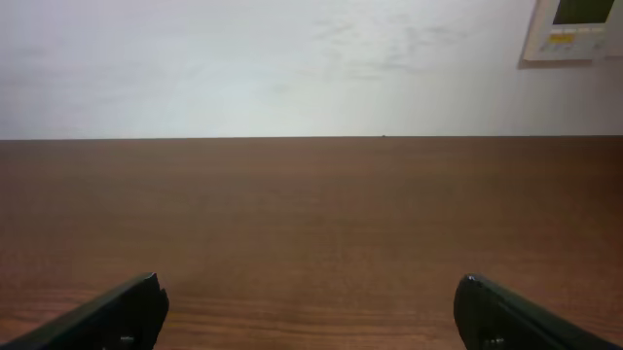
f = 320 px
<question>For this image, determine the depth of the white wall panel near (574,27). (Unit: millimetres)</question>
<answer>The white wall panel near (574,27) has a depth from the camera of 514 mm.</answer>
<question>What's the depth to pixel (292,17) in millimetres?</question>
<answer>Pixel (292,17) sits 527 mm from the camera.</answer>
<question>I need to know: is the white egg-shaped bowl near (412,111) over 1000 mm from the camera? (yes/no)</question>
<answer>I can't tell, because I don't see any white egg-shaped bowl.</answer>
